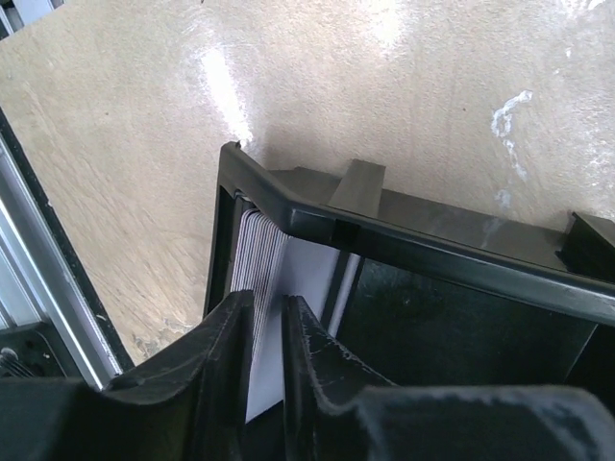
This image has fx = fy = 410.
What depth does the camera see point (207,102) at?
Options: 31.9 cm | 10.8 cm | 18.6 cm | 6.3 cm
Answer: 18.6 cm
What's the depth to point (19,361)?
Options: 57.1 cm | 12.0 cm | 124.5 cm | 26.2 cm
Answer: 26.2 cm
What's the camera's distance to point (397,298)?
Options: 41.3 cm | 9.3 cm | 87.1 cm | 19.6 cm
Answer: 19.6 cm
